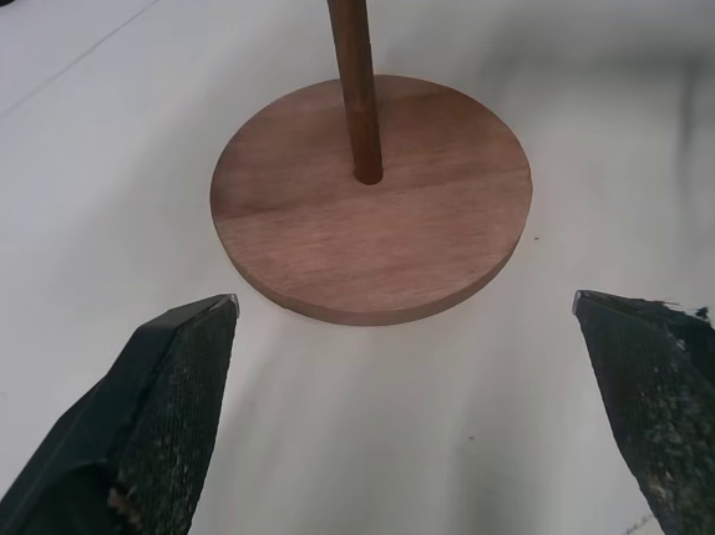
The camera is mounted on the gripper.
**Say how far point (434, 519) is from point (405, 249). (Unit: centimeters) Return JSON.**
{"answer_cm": 9.6}

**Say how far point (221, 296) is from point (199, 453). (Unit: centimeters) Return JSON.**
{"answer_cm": 3.1}

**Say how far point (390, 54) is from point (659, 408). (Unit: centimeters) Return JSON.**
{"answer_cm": 25.5}

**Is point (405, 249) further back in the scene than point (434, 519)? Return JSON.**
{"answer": true}

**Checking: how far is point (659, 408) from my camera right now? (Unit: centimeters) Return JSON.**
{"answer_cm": 7.3}

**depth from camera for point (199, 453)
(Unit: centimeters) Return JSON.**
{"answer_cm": 8.1}

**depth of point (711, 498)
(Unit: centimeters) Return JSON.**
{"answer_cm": 6.3}

